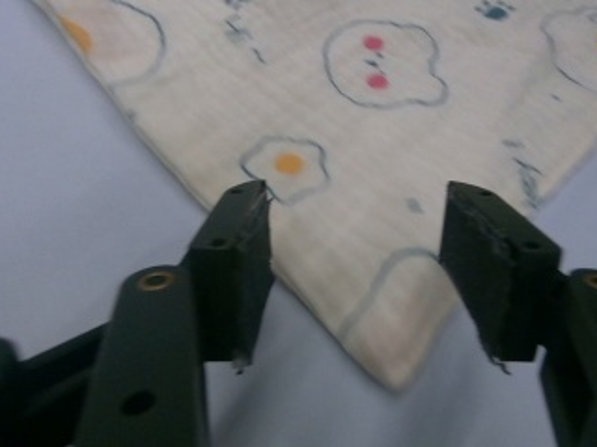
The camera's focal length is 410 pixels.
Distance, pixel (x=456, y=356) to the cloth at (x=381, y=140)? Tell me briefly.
Pixel (x=456, y=356) and the cloth at (x=381, y=140) sit about 8.0 cm from each other.
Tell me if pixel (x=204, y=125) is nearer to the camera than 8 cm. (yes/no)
No.
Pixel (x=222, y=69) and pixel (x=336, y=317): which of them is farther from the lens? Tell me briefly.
Seen from the camera, of pixel (x=222, y=69) and pixel (x=336, y=317) the further one is pixel (x=222, y=69).
